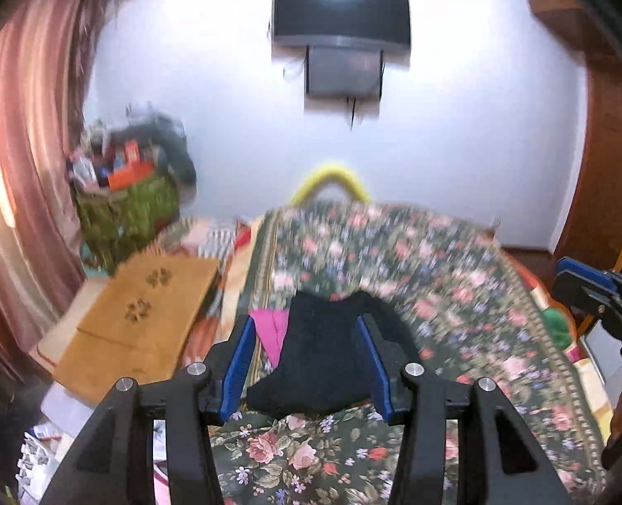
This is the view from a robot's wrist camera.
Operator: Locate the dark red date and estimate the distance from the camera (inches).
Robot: I can't answer that: there isn't a dark red date in the photo.
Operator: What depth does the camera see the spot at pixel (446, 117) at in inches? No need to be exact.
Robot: I'd say 48 inches.
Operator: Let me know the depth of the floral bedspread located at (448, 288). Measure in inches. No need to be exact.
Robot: Around 22 inches.
